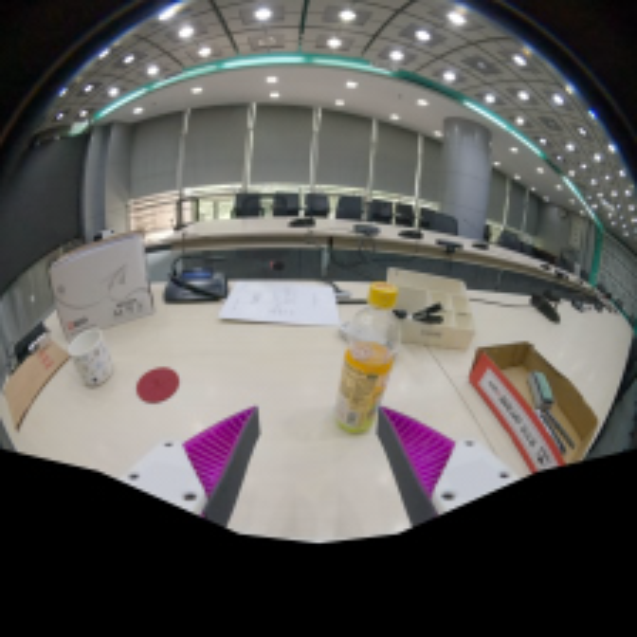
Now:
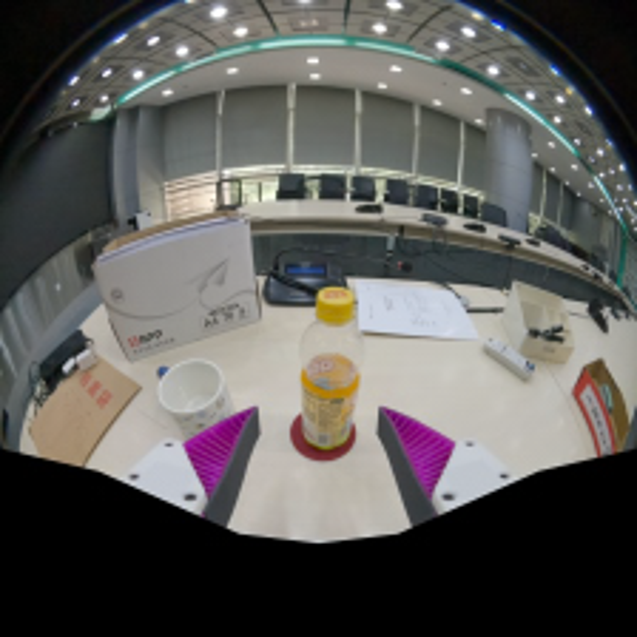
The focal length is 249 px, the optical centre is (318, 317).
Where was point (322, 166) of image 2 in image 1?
[278, 184]
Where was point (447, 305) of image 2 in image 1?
[318, 297]
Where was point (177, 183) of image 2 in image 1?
[144, 200]
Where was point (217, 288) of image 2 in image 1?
[120, 286]
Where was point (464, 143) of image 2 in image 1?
[422, 156]
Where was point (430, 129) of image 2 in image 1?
[387, 144]
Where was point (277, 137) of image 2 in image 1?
[235, 157]
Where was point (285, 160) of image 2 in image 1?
[242, 179]
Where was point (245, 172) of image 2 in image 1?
[204, 191]
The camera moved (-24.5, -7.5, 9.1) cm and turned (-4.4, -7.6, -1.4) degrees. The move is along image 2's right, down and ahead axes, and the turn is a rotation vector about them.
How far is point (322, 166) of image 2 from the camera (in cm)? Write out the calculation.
Match in image 1: (278, 184)
Lens distortion: too large to triangulate
Depth ~ 430.0 cm
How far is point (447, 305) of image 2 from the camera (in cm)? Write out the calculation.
Match in image 1: (318, 297)
Lens distortion: too large to triangulate
Depth ~ 58.9 cm
